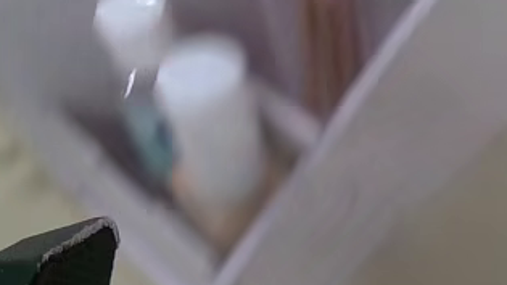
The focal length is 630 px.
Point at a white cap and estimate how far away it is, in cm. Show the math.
Location: (134, 23)
Edges: (97, 30), (169, 17)
Span in pixels = √((169 - 97)² + (30 - 17)²) = 73 px
Actual span ≈ 2.3 cm
Depth = focal length × actual span / span in pixels = 630 × 2.3 / 73 = 19.8 cm
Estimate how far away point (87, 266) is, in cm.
8.8
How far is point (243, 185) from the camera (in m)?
0.181
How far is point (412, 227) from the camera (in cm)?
26.7
